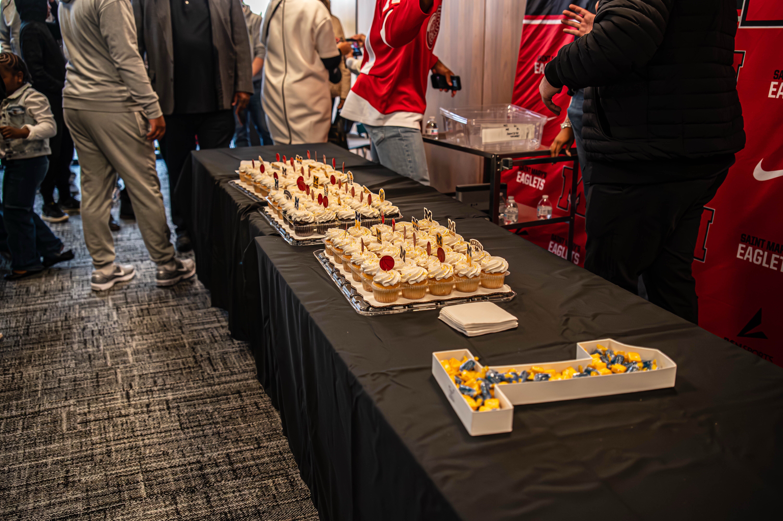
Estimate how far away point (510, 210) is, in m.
3.131
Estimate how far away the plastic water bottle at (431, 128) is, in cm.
343.0
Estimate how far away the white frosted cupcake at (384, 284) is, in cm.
125.5
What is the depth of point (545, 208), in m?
3.232
